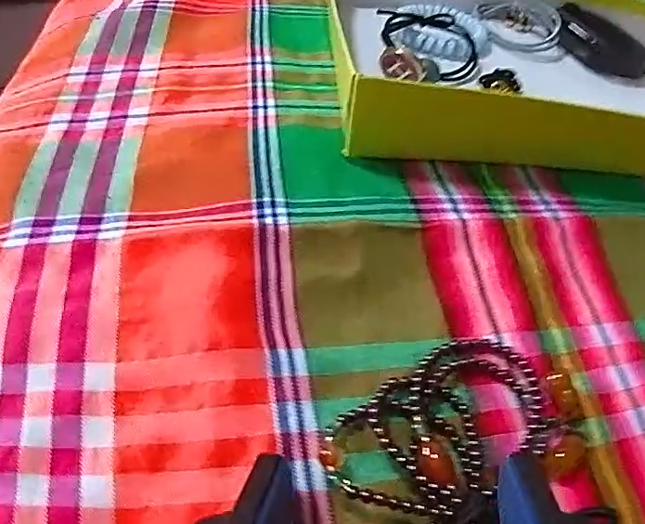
What is the Euclidean distance between the spot at <213, 142> and the spot at <60, 36>, in millimeters?
Answer: 137 mm
What's the z-distance of the spot at <12, 214> from the camera, in millimeters?
Answer: 177 mm
How far away does the spot at <539, 149> sit from the point where this was shot, in millimeters?
Answer: 205 mm
Which has the larger depth value, the spot at <87, 450> or the spot at <213, 142>?
Answer: the spot at <213, 142>
